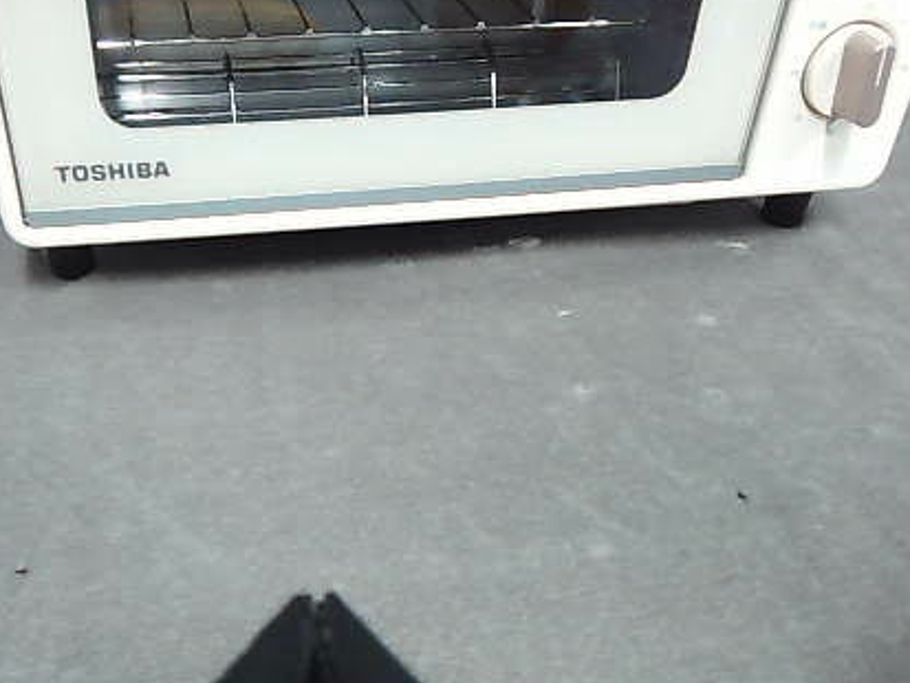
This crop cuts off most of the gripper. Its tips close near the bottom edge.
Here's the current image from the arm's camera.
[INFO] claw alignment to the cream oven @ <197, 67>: 1.7 inches to the left, 2.6 inches up
